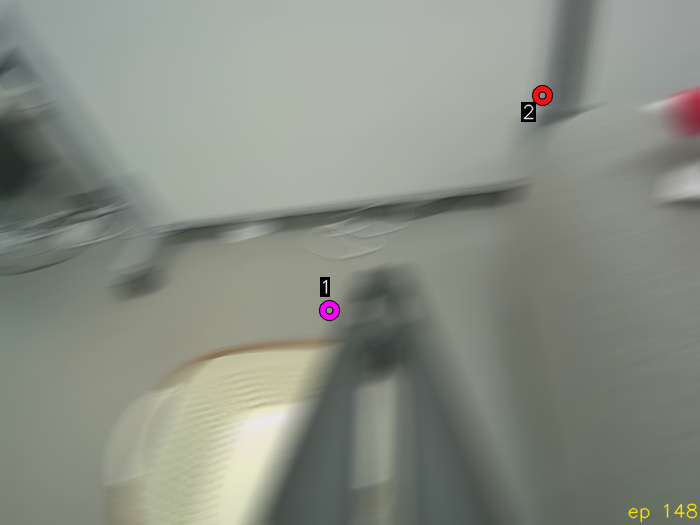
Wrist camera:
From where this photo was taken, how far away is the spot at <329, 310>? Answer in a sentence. The depth is 0.726 metres.
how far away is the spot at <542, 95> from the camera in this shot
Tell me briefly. Close to 0.630 metres.
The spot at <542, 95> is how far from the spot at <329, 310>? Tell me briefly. Approximately 0.586 metres.
